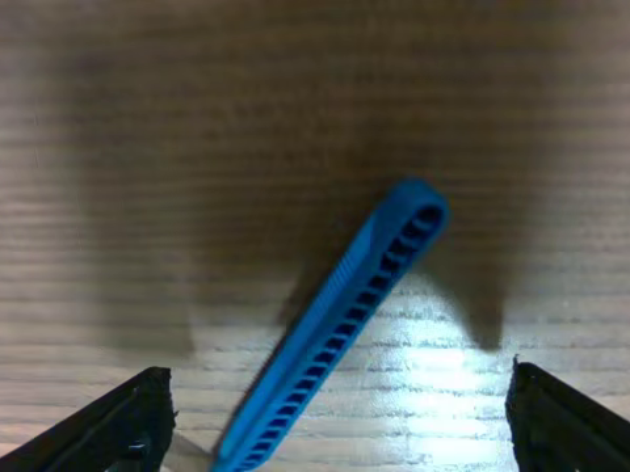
Estimate depth: the point at 453,37.
A: 4.2 centimetres
B: 8.2 centimetres
-> B
Tell me the distance from the camera to the point at 437,36.
A: 16.0 centimetres
B: 8.2 centimetres
-> B
Estimate the distance from the camera to the point at 433,441.
A: 34.4 centimetres
B: 6.7 centimetres
C: 11.5 centimetres
D: 19.9 centimetres
-> C
Are the camera and the point at 609,100 more than 16 centimetres apart?
A: Yes
B: No
-> B
Depth reading at the point at 339,167?
A: 9.2 centimetres
B: 4.3 centimetres
-> A
Tell me how far it is between the point at 453,37 and the point at 271,113.
A: 1.1 centimetres
B: 0.6 centimetres
C: 3.9 centimetres
D: 2.1 centimetres
-> C
